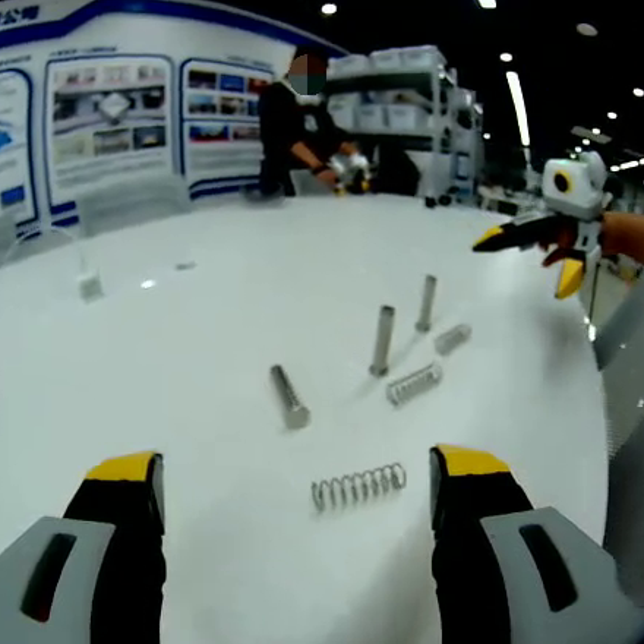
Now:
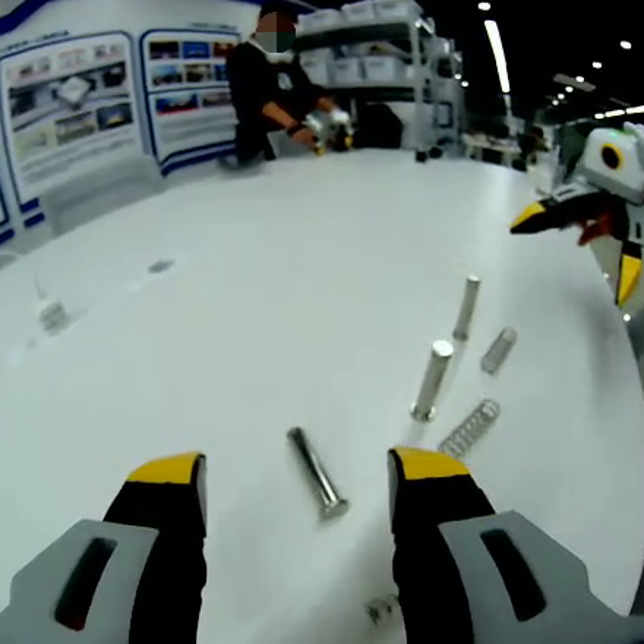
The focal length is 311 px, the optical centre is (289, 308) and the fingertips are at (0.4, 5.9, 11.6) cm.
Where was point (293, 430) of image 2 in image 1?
[275, 366]
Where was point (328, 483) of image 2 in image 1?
[296, 395]
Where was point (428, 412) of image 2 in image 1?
[383, 370]
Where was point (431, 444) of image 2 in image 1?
[381, 390]
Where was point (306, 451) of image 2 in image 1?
[283, 377]
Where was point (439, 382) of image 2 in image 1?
[389, 341]
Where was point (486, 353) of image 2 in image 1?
[439, 337]
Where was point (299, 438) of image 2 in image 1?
[279, 370]
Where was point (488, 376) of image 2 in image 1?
[440, 357]
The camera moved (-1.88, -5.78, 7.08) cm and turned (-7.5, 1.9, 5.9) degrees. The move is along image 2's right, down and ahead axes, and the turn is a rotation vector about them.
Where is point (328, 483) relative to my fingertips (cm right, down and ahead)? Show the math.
In image 1: (296, 395)
Lens distortion: too large to triangulate
Depth by eye ≈ 14.2 cm
Right of the camera ≈ 2.0 cm
Down from the camera ≈ 9.1 cm
Offset = (right, down, depth) − fingertips = (2.0, 9.1, 14.2) − (0.4, 5.9, 11.6) = (1.6, 3.2, 2.6) cm
Would closing now pinch that exact spot? no
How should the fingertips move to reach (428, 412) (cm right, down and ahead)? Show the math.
In image 1: (383, 370)
Lens distortion: too large to triangulate
Depth by eye ≈ 17.7 cm
Right of the camera ≈ 8.9 cm
Down from the camera ≈ 6.6 cm
Offset = (right, down, depth) − fingertips = (8.9, 6.6, 17.7) − (0.4, 5.9, 11.6) = (8.5, 0.7, 6.1) cm
Would closing now pinch that exact spot? no
